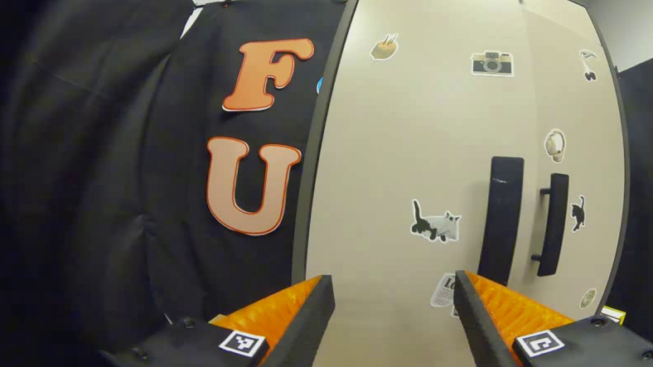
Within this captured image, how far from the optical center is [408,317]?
0.250 m

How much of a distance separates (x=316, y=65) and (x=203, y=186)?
594 mm

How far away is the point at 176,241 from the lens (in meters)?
0.848

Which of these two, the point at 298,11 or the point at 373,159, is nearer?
the point at 373,159

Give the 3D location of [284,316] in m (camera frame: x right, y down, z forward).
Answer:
(-0.023, 0.070, 0.109)

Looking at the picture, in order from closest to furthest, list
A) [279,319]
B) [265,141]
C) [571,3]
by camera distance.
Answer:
1. [279,319]
2. [571,3]
3. [265,141]

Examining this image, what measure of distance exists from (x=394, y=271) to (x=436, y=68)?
26.1cm

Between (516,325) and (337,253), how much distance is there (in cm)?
20.4

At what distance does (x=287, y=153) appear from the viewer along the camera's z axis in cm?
78.2

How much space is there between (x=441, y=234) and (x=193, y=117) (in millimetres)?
907

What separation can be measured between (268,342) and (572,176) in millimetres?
377

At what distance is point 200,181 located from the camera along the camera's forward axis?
2.779ft

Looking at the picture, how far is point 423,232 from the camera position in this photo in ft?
0.823

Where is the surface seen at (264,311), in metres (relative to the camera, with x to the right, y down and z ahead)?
(-0.033, 0.069, 0.112)

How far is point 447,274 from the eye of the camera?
0.794ft

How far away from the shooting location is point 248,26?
0.850 metres

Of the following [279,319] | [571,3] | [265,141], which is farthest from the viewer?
[265,141]

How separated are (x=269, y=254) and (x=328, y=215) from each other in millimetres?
599

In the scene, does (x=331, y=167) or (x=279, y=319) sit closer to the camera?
(x=279, y=319)

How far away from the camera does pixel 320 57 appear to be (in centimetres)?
80.8

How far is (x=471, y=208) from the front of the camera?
0.240 m

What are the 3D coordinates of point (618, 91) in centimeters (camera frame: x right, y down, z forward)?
(47.5, -16.5, 20.7)
